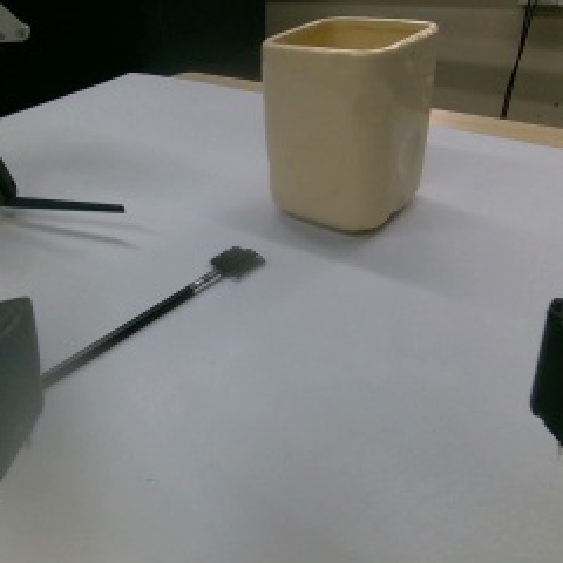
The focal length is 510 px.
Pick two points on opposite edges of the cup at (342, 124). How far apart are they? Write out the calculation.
Physical span ≈ 9.7 cm
Edges: (266, 124), (428, 124)
Span in the image = 428 - 266 = 162 px
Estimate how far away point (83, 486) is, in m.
0.19
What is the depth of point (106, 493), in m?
0.19
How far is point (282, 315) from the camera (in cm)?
26.5
